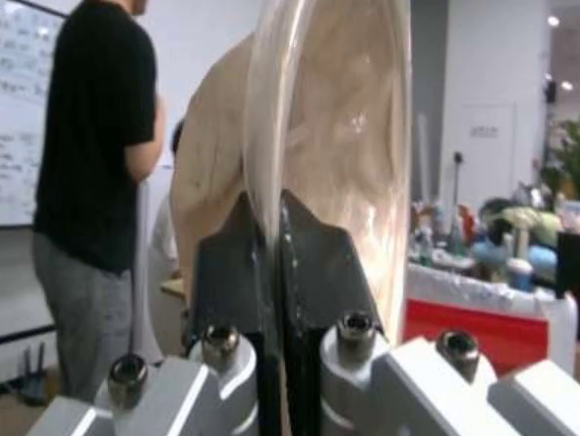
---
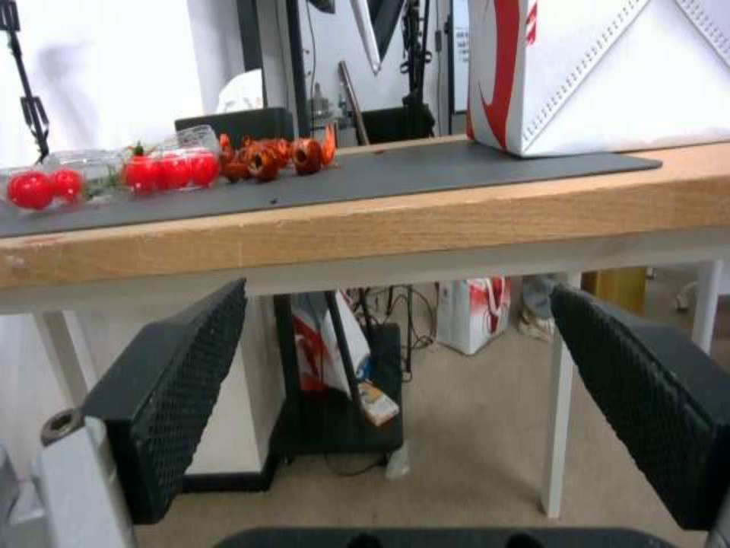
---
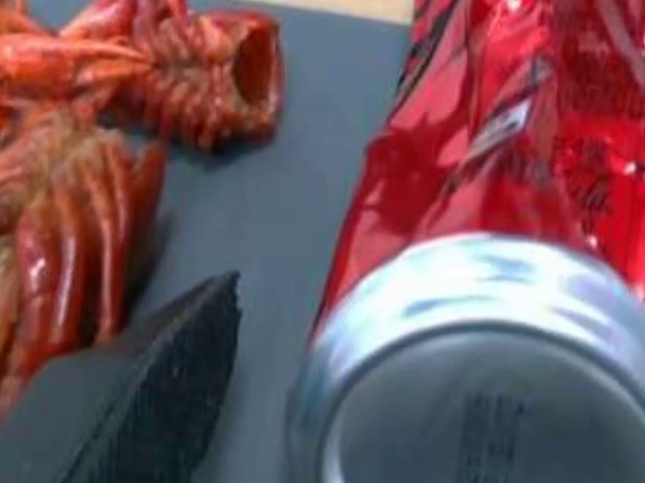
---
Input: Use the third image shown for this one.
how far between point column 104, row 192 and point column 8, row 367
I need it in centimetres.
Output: 3.1
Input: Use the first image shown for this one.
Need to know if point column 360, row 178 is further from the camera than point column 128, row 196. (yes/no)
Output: No.
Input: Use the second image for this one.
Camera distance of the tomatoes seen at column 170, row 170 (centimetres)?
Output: 38.6
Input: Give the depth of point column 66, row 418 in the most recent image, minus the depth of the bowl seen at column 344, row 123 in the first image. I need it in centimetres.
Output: -11.7
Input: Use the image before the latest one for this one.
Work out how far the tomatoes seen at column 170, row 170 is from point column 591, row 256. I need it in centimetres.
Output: 38.6
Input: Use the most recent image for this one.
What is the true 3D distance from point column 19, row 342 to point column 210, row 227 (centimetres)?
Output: 5.5
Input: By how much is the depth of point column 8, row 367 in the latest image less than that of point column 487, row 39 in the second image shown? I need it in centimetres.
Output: 22.1
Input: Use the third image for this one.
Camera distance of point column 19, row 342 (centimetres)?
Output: 14.3
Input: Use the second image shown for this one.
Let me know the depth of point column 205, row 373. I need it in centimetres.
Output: 9.6
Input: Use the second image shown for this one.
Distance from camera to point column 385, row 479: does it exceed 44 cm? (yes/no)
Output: Yes.
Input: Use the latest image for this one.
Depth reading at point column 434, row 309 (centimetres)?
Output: 8.1
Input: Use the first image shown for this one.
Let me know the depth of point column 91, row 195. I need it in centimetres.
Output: 136.8
